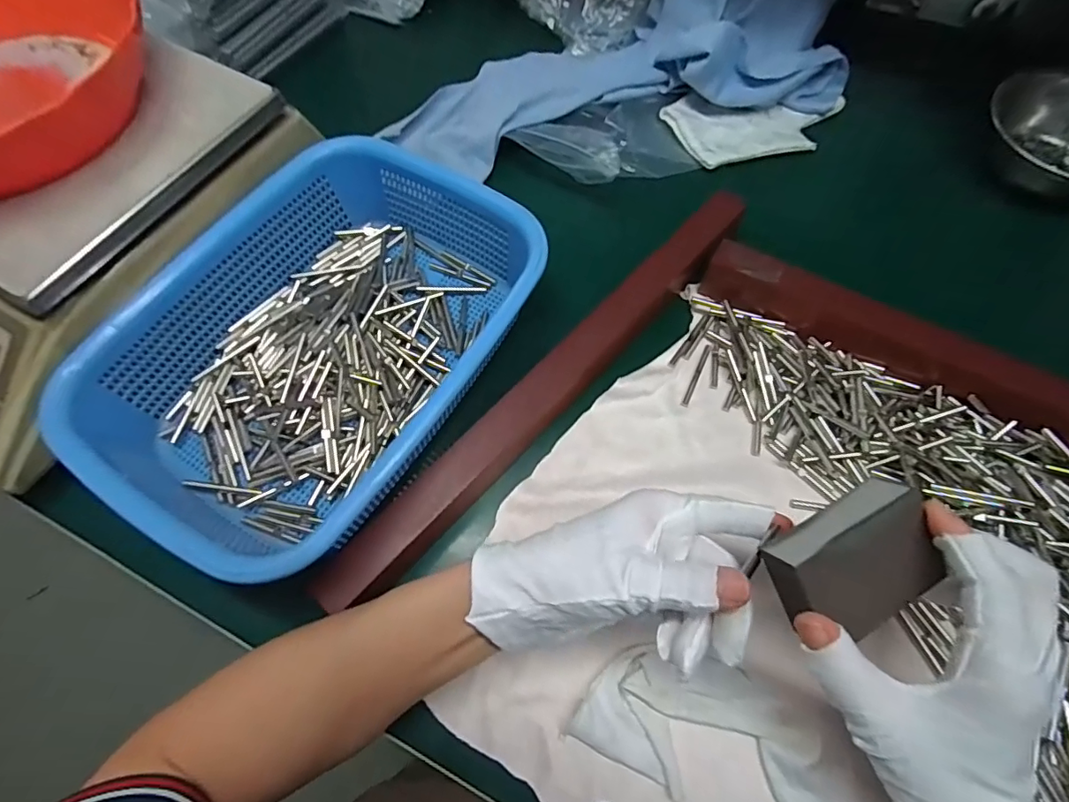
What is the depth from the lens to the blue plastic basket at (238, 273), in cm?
35.4
